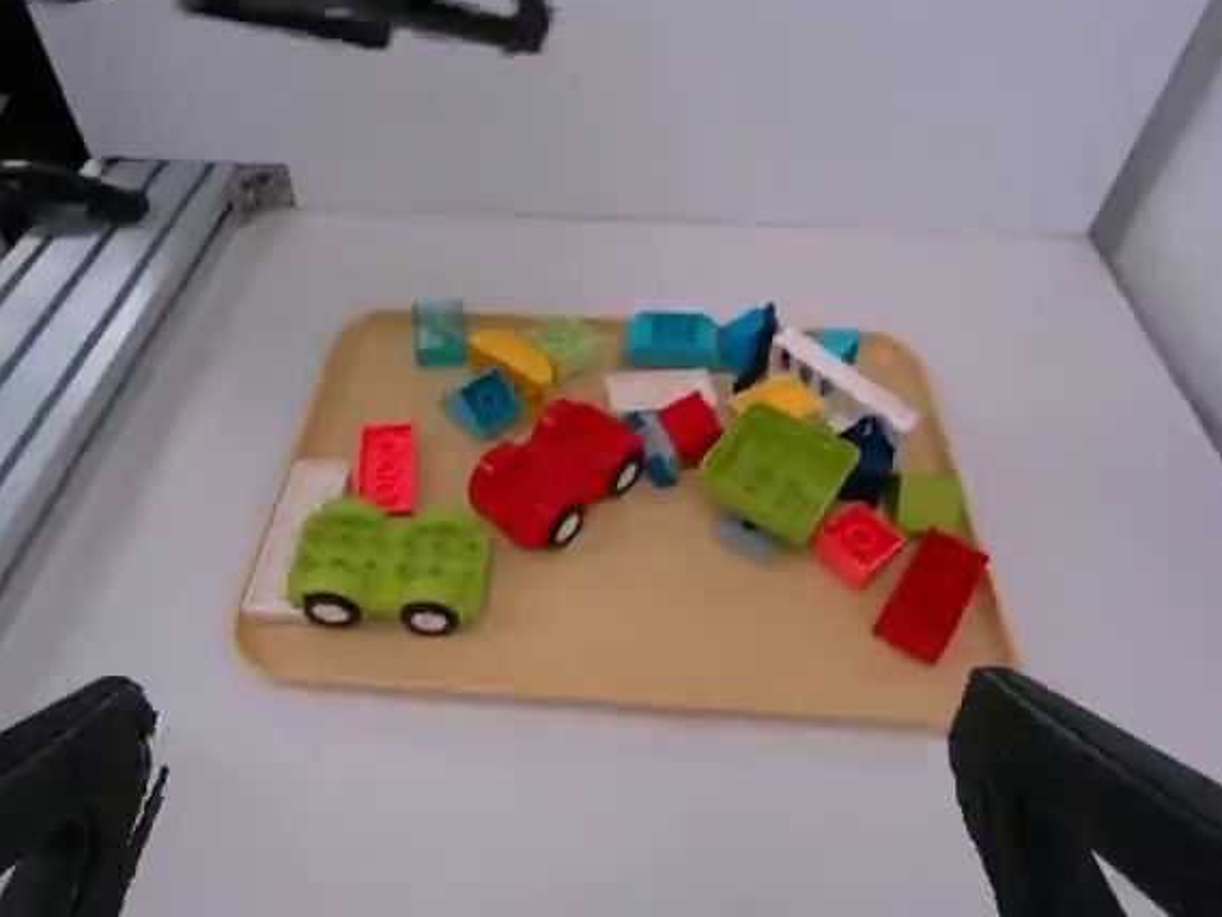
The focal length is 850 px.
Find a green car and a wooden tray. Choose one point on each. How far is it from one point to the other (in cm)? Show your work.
Green car: pixel (364, 562), depth ~ 41.9 cm
Wooden tray: pixel (646, 616), depth ~ 42.6 cm
Offset in the image plane ~ 14.3 cm
Depth offset = 42.6 - 41.9 = 0.7 cm
Straight-line distance = sqrt(offset in the image plane**2 + depth offset**2) = sqrt(14.3**2 + 0.7**2) = 14.3 cm
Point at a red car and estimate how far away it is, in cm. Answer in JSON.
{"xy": [532, 487], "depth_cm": 44.7}
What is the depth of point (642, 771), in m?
0.376
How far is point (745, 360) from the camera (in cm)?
53.1
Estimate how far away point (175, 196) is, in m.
0.640
